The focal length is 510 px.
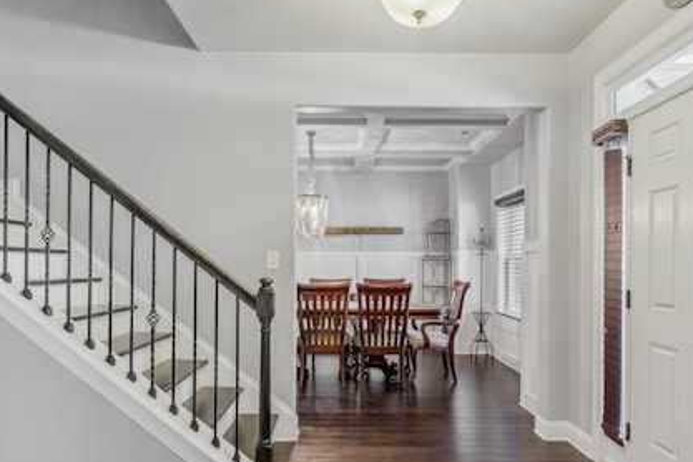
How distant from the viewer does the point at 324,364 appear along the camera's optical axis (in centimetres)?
607

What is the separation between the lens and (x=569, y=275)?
3521 mm

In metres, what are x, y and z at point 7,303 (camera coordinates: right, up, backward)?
(-1.49, -0.32, -2.22)

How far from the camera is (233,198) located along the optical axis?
3.48 metres

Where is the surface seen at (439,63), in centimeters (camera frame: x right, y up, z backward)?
(64, 114, -357)

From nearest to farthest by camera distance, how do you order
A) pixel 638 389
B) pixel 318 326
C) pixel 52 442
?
pixel 52 442, pixel 638 389, pixel 318 326

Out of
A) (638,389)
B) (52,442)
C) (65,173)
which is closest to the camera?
(52,442)

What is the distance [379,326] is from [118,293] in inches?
93.2

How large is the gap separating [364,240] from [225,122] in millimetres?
4062

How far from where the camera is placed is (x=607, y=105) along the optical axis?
3.15m

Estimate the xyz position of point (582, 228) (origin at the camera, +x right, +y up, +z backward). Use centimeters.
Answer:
(155, 1, -338)

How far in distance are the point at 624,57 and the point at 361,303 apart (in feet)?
9.24

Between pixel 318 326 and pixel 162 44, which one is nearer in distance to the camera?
pixel 162 44

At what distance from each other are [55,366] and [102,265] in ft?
4.35

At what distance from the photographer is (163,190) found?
3463mm

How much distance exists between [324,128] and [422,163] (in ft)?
6.63

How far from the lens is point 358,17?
3.03 meters

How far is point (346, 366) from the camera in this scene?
5.16 metres

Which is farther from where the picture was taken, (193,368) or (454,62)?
(454,62)

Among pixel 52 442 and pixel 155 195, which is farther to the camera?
pixel 155 195

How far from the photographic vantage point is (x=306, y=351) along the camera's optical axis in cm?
467

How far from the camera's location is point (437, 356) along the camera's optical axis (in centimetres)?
655

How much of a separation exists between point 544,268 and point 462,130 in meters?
2.49
